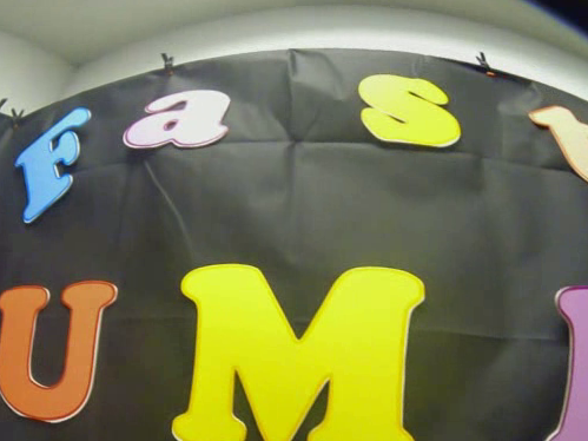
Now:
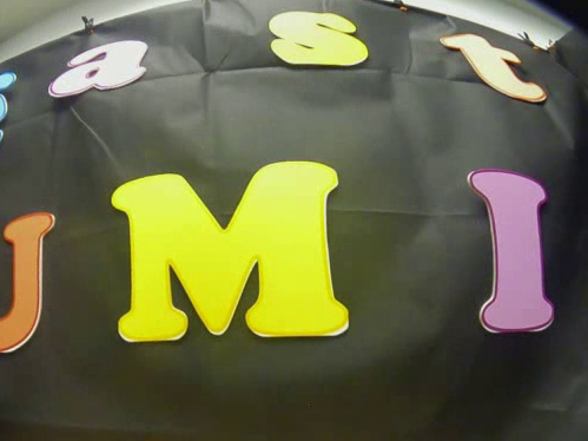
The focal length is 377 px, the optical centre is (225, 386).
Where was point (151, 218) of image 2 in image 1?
[222, 314]
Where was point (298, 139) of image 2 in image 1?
[384, 237]
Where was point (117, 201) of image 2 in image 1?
[187, 287]
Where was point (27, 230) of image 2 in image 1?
[87, 298]
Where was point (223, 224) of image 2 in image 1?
[298, 333]
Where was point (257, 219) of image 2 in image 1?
[335, 333]
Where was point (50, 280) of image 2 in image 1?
[105, 356]
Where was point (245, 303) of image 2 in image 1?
[310, 423]
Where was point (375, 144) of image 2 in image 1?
[462, 248]
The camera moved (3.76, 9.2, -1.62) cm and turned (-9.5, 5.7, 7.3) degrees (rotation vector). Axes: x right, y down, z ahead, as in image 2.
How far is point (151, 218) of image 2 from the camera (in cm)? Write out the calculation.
Same point in image 1: (222, 314)
Lens distortion: too large to triangulate
Depth by eye ≈ 53.8 cm
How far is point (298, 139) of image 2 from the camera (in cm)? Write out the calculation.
Same point in image 1: (384, 237)
Lens distortion: too large to triangulate
Depth by eye ≈ 46.3 cm
